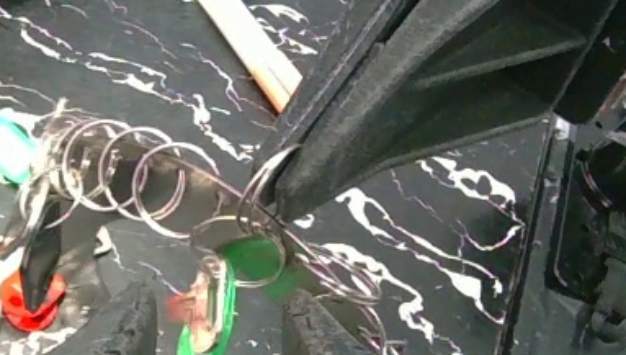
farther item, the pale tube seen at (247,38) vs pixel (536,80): the pale tube seen at (247,38)
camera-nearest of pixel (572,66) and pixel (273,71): pixel (572,66)
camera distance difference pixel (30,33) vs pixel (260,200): 23.7 cm
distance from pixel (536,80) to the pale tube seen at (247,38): 27.4 cm
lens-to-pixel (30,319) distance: 28.7 cm
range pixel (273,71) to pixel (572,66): 26.2 cm
